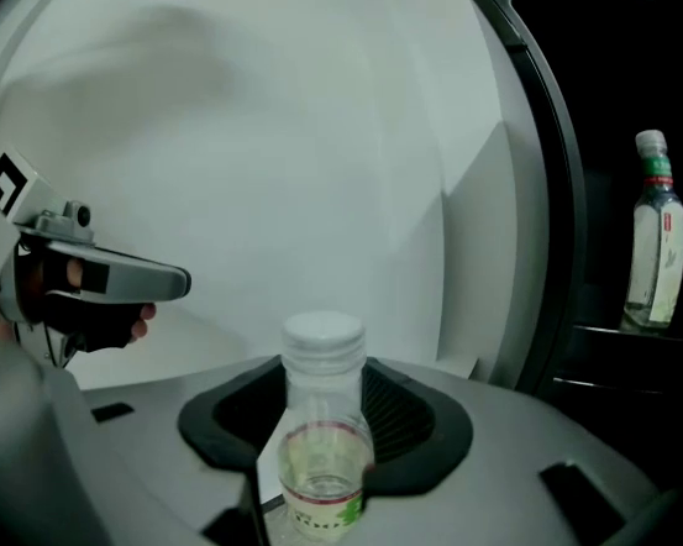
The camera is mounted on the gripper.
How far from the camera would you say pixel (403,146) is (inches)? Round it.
17
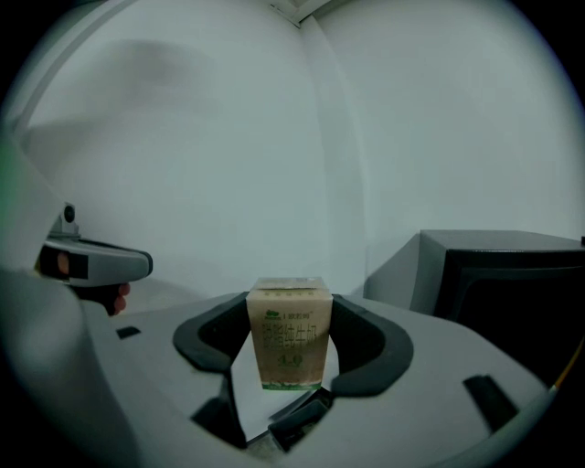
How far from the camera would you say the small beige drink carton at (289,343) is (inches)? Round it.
3
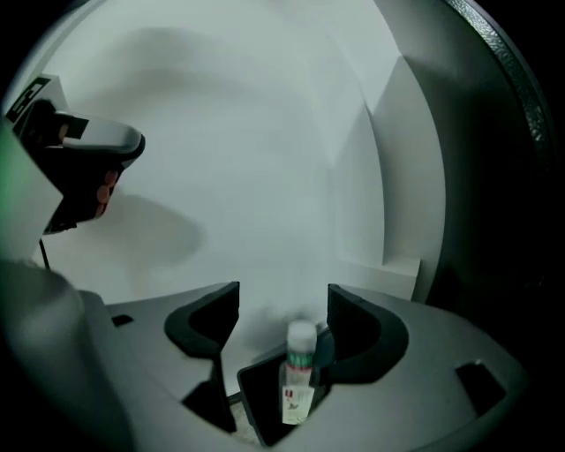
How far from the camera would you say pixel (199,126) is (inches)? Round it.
9
